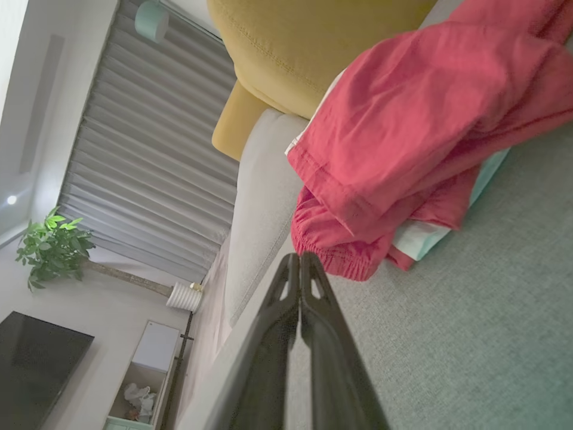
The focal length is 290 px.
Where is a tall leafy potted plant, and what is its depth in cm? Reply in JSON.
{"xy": [54, 245], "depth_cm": 295.6}
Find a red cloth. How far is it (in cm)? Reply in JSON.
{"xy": [465, 85], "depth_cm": 14.6}
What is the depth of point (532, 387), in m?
0.116
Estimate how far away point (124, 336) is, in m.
2.983
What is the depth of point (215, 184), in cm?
381.2
